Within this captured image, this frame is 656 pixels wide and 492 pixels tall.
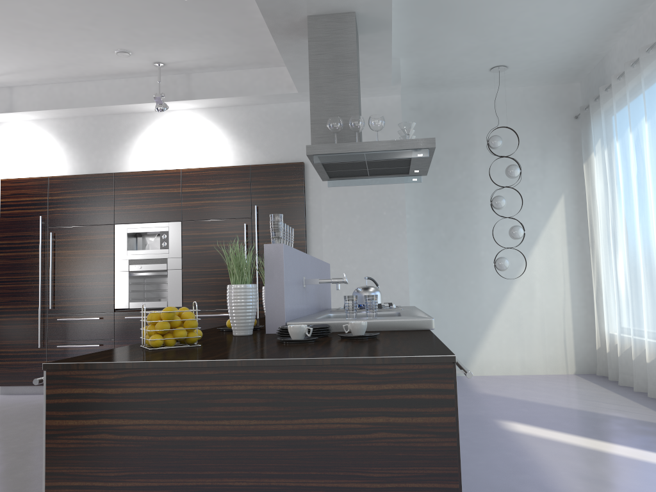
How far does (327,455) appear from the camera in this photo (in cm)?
167

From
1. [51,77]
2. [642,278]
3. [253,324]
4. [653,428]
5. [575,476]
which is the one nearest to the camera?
[253,324]

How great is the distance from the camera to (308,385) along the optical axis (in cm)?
169

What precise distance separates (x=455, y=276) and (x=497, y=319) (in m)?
0.71

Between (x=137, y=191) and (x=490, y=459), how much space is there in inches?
188

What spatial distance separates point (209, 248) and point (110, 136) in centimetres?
181

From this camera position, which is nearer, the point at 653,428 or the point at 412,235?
the point at 653,428

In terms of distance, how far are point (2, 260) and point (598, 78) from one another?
7.09 metres

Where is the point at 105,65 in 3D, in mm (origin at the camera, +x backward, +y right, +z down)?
(-5959, -2335, -1898)

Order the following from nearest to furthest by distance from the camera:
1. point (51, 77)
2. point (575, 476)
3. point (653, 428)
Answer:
1. point (575, 476)
2. point (653, 428)
3. point (51, 77)

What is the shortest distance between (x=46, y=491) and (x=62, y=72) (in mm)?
5456

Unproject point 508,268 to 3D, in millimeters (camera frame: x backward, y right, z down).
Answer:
(-6854, 2184, 274)

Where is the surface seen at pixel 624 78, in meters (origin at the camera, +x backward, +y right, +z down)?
(-5.55, 2.90, -1.64)

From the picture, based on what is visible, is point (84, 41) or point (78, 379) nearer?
point (78, 379)

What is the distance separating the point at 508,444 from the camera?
3782 mm

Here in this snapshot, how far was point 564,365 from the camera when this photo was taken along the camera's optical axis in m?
6.70

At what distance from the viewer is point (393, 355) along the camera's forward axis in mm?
1704

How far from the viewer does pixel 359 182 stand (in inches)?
195

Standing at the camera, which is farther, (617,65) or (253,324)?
(617,65)

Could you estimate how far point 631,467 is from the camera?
3.24 m

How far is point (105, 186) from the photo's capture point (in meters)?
6.52

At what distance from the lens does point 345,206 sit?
6.26m

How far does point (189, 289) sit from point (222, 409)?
15.6ft
